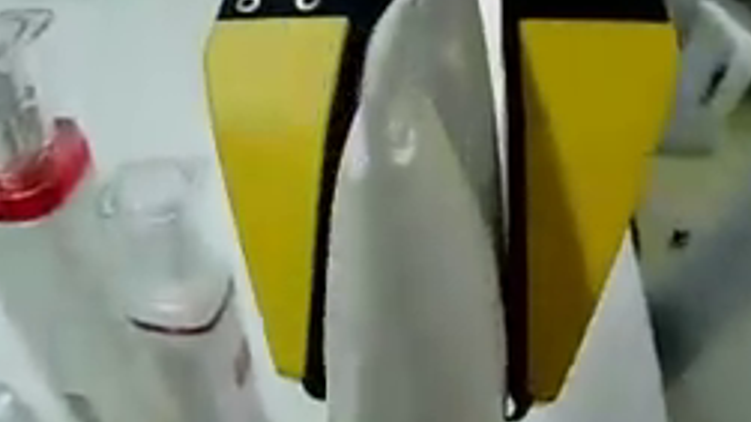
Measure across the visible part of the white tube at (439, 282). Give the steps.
Physical span ≈ 2.0 cm
Edge pixels: (331, 287), (498, 280)
Apparent span = sqrt((498 - 331)^2 + (287 - 280)^2) = 167 px
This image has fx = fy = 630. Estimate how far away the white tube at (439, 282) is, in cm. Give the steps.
Depth = focal length * physical span / apparent span = 630 * 2.0 / 167 = 7.5 cm
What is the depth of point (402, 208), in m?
0.07
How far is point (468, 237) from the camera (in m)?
0.07
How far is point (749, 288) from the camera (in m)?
0.25
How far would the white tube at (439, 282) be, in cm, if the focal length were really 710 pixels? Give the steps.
Depth = focal length * physical span / apparent span = 710 * 2.0 / 167 = 8.5 cm
